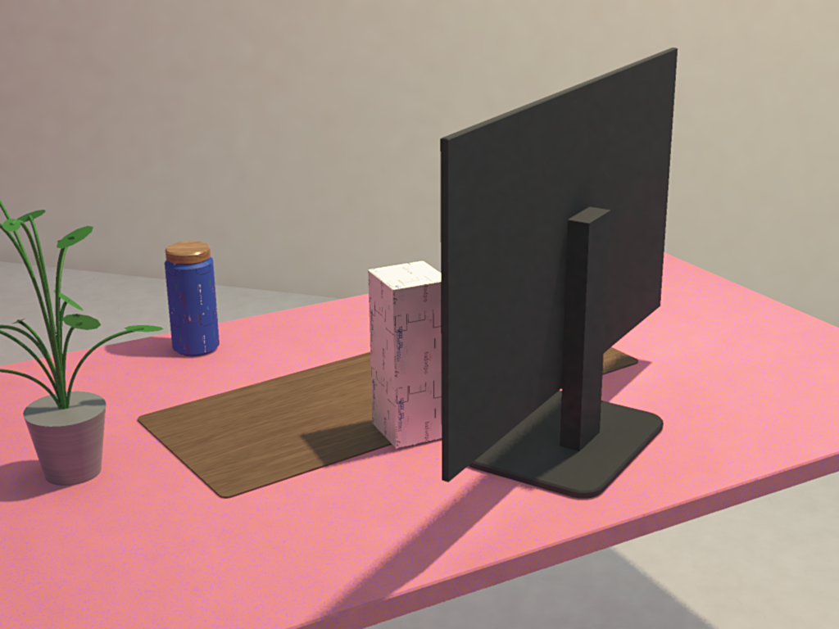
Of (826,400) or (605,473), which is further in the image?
(826,400)

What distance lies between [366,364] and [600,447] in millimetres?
377

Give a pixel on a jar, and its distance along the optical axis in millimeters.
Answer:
(192, 298), 1623 millimeters

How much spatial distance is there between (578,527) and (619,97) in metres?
0.475

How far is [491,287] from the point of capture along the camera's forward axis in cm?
116.5

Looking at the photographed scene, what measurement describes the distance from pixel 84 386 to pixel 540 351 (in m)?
0.630

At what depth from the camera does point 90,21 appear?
4.072 meters

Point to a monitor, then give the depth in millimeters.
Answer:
(552, 277), 1283 millimeters

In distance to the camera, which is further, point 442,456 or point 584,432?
point 584,432

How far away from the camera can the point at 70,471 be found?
132.3 centimetres

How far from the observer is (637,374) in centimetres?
158.9

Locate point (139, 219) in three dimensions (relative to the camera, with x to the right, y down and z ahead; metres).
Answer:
(-0.990, -0.335, 4.291)

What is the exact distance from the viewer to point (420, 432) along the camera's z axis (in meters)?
1.405

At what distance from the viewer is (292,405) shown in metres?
1.507

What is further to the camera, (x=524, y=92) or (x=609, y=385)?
(x=524, y=92)

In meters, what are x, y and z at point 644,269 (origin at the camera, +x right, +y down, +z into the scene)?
(0.281, -0.057, 1.516)

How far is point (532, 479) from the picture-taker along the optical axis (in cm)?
131.7

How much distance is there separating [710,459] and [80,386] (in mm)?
799

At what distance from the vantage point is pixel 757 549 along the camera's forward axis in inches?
105.12
